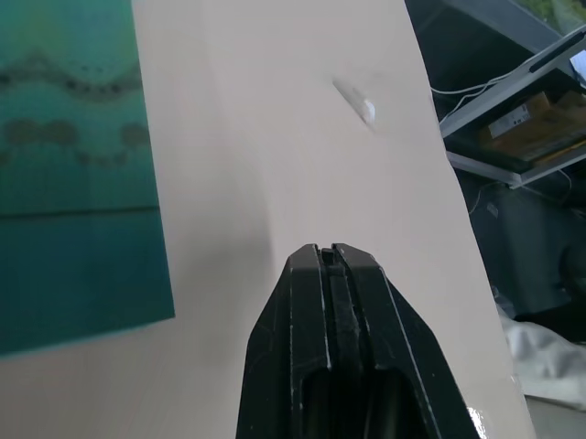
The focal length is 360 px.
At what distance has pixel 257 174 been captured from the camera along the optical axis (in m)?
0.144

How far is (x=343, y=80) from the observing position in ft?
0.649

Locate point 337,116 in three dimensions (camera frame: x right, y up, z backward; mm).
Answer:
(26, 53, -185)

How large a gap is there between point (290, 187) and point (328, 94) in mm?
66

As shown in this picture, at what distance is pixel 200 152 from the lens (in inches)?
5.26

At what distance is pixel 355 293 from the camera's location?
0.225 ft

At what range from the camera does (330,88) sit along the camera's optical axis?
190mm

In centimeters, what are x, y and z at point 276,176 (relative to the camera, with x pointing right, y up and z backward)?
(-0.4, 1.7, -14.9)

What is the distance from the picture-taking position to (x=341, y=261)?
8.1cm

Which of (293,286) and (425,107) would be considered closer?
(293,286)

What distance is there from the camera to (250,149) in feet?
0.481

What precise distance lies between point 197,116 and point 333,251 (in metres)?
0.083

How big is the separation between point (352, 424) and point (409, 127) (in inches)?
7.59

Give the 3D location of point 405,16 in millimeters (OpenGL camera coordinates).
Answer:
(88, 151, -265)

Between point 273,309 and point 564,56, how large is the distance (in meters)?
1.104

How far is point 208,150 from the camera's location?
13.6cm

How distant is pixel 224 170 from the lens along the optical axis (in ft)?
0.449

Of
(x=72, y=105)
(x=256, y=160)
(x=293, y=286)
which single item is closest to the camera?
(x=293, y=286)

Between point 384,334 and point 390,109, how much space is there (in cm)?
17.9

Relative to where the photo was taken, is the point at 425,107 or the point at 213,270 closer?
the point at 213,270

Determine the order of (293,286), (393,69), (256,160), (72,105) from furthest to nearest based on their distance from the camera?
(393,69)
(256,160)
(72,105)
(293,286)

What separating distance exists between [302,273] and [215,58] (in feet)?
0.394

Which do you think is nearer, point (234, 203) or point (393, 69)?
point (234, 203)
